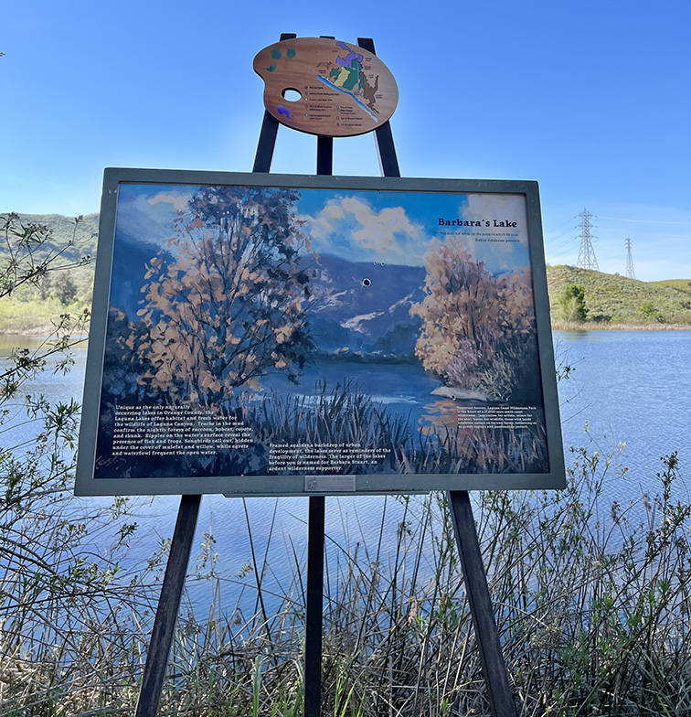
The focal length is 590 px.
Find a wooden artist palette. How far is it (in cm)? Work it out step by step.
Pixel: (325, 87)
Edge pixels: (254, 69), (397, 103)
Apparent span = sqrt((397 - 254)^2 + (103 - 69)^2) = 147 px
Actual span ≈ 31.7 cm
Depth = focal length * actual span / apparent span = 590 * 31.7 / 147 = 127.2 cm
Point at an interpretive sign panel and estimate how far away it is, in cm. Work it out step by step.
Pixel: (317, 337)
Edge pixels: (94, 334), (551, 345)
Apparent span = sqrt((551 - 94)^2 + (345 - 334)^2) = 457 px
Actual span ≈ 87.5 cm
Depth = focal length * actual span / apparent span = 590 * 87.5 / 457 = 113.0 cm
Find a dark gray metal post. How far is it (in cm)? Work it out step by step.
Pixel: (313, 609)
Edge pixels: (312, 715), (317, 496)
Apparent span = sqrt((317 - 312)^2 + (715 - 496)^2) = 219 px
Actual span ≈ 44.3 cm
Depth = focal length * actual span / apparent span = 590 * 44.3 / 219 = 119.3 cm
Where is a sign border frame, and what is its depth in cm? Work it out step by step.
Pixel: (298, 478)
Edge pixels: (90, 343), (550, 350)
Apparent span = sqrt((550 - 90)^2 + (350 - 343)^2) = 460 px
Actual span ≈ 86.8 cm
Depth = focal length * actual span / apparent span = 590 * 86.8 / 460 = 111.3 cm
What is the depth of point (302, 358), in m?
1.114
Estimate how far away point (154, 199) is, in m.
1.138
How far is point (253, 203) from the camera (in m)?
1.149
